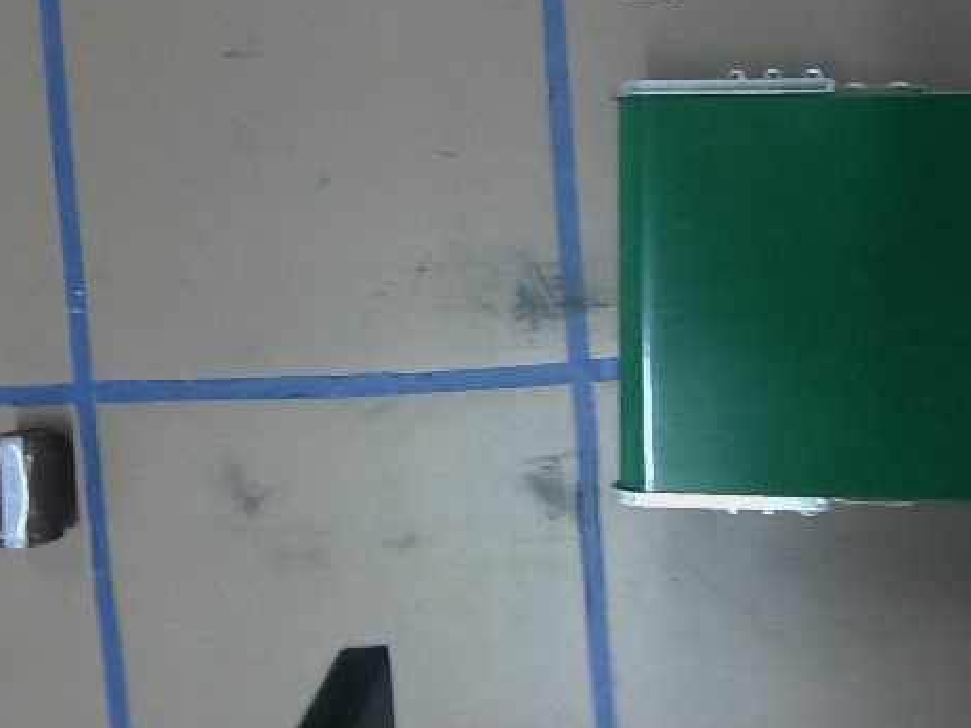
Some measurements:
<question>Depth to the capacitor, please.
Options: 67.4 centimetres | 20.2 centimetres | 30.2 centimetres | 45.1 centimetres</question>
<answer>45.1 centimetres</answer>
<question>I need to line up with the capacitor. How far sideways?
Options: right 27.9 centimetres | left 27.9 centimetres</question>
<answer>left 27.9 centimetres</answer>
